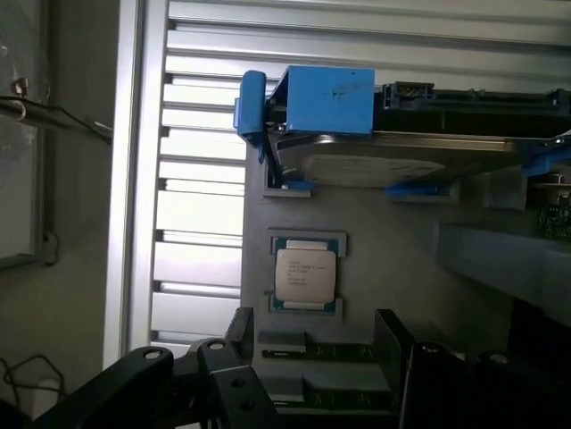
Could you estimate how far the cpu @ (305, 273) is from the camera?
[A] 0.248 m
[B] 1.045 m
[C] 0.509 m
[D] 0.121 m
A

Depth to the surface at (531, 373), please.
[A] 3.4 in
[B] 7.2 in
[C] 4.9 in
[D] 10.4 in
A

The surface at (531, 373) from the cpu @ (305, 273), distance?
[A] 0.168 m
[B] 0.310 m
A

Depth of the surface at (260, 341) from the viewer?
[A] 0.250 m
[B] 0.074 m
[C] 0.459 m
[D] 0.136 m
A

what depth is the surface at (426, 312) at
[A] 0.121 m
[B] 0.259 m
B

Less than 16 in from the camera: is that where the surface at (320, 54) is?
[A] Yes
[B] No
A

